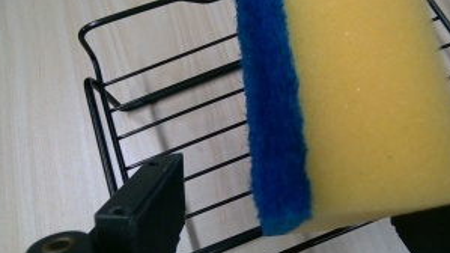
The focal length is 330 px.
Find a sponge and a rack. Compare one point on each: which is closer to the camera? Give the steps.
Sponge: at (360, 154), depth ≈ 5.2 cm
Rack: at (206, 89), depth ≈ 21.7 cm
Compare the depths: 5.2 < 21.7
Closer: sponge
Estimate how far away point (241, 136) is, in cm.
20.6
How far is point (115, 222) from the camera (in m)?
0.07
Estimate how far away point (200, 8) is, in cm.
23.8
